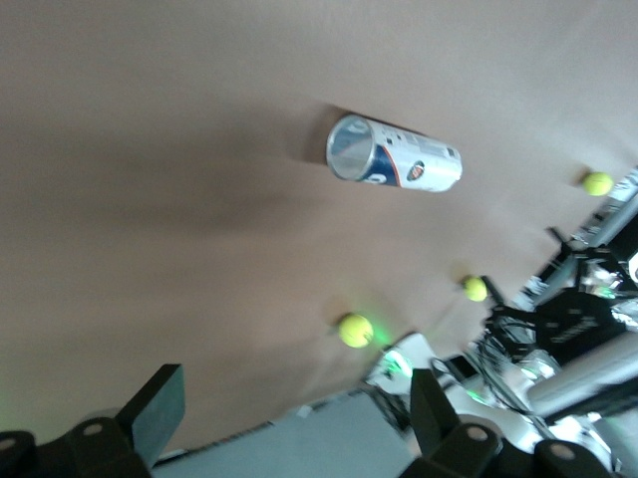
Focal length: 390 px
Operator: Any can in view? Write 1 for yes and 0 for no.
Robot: 1
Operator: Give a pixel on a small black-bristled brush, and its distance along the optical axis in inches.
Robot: This image doesn't seem to have a small black-bristled brush in it.
